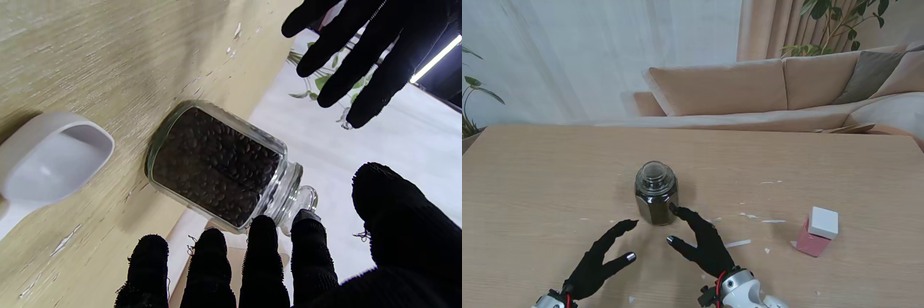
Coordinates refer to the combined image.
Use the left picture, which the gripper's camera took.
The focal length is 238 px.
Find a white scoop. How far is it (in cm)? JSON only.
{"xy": [47, 160], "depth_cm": 11.3}
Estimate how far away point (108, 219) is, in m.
0.227
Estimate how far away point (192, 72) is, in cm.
23.1
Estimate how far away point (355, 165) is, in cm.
76.4
